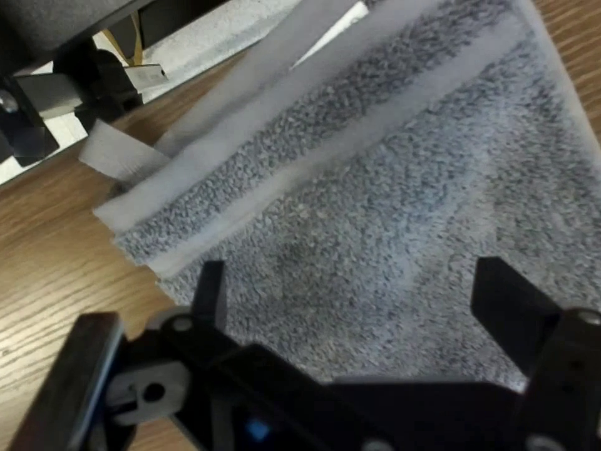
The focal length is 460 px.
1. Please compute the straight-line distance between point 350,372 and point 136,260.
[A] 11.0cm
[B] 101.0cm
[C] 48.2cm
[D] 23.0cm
[A]
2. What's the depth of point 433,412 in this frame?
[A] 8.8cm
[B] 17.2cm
[A]
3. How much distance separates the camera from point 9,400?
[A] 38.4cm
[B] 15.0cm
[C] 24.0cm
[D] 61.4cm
[C]
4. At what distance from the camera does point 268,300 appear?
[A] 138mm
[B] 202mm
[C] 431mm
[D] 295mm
[B]
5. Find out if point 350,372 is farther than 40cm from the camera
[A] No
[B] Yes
[A]
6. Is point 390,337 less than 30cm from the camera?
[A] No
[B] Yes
[B]
